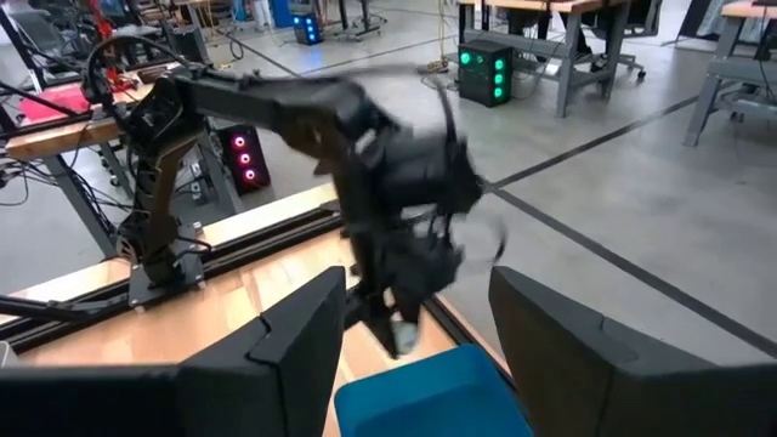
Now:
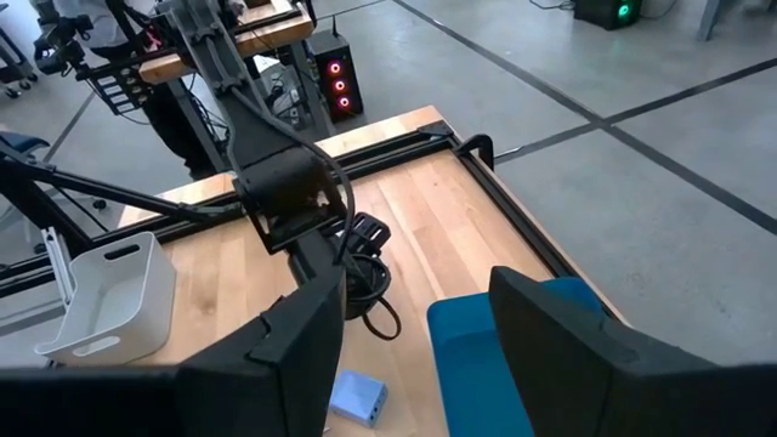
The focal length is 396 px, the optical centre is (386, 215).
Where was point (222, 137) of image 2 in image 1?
[111, 216]
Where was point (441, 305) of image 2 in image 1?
[351, 387]
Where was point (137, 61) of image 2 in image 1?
[4, 136]
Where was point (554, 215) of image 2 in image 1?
[460, 275]
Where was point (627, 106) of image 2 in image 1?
[510, 172]
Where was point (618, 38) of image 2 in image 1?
[497, 114]
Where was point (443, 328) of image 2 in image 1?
[357, 409]
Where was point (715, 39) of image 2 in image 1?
[569, 116]
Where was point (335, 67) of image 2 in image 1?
[240, 141]
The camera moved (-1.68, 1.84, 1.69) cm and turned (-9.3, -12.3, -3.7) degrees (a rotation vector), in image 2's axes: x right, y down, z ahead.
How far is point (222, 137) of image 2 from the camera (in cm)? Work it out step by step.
Same point in image 1: (111, 216)
Lens distortion: small
With the camera's turn undone = (111, 216) rotated by (9.3, 12.3, 3.7) degrees = (222, 141)
Shift in y = 141 − 137 = 4 px, too small to triangulate
Depth by eye ≈ 234.6 cm
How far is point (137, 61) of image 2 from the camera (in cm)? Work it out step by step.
Same point in image 1: (4, 136)
Lens distortion: small
With the camera's turn undone = (4, 136) rotated by (9.3, 12.3, 3.7) degrees = (136, 65)
Shift in y = 65 − 61 = 4 px, too small to triangulate
Depth by eye ≈ 173.9 cm
